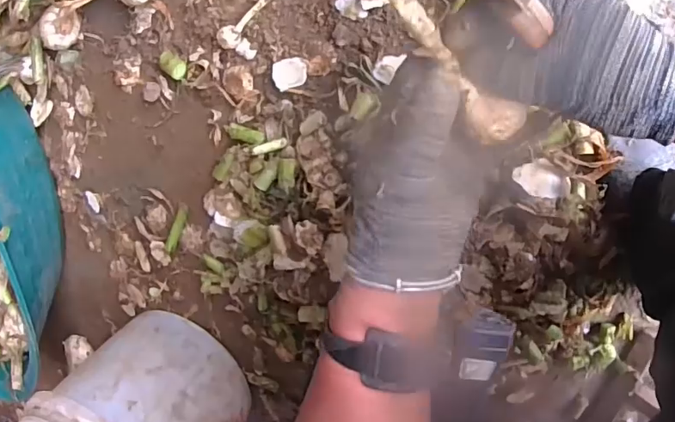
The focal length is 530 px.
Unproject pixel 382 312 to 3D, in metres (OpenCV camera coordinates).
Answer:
(0.024, 0.057, 0.292)

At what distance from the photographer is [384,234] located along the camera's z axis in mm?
279

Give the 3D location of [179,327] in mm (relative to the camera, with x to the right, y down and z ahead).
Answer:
(-218, 151, 675)

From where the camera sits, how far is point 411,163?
266 mm

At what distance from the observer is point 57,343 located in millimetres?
789

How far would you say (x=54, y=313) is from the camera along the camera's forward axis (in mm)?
770

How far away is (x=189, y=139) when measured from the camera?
57.7 centimetres

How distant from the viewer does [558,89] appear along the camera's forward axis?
0.241m

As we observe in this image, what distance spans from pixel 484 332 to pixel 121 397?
0.440 meters

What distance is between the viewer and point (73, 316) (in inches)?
30.28

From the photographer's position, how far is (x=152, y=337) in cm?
65.8

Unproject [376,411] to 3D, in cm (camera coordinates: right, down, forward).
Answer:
(1.8, 11.8, 29.7)

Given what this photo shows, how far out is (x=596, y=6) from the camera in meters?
0.224
